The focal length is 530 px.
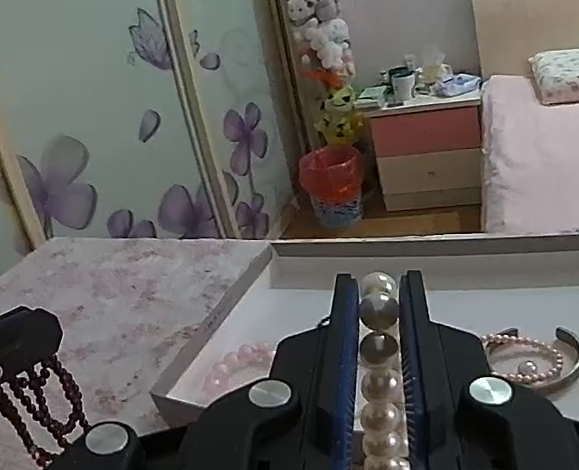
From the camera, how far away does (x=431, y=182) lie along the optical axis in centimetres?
210.5

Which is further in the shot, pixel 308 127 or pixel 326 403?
pixel 308 127

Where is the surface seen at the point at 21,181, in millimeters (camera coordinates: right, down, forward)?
(-579, -94, 1037)

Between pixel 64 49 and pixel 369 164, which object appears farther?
pixel 369 164

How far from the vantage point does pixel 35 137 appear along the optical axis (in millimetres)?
1133

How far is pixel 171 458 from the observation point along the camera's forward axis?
78 mm

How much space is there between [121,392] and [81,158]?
1.018 m

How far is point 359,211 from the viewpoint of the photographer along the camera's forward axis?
2239mm

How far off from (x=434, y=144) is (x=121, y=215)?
48.76 inches

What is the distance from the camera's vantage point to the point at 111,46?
54.06 inches

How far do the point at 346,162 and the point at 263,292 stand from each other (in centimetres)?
181.3

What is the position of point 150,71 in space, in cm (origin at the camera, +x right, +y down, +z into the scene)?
(-43.6, -48.0, 153.3)

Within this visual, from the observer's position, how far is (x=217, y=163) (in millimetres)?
1822

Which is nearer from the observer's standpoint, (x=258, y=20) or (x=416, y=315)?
(x=416, y=315)

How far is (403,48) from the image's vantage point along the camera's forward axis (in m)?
2.219

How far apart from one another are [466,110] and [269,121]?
0.834 m

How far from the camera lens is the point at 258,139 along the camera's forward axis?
2.148 metres

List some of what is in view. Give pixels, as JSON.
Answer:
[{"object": "white pearl strand", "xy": [385, 424]}]
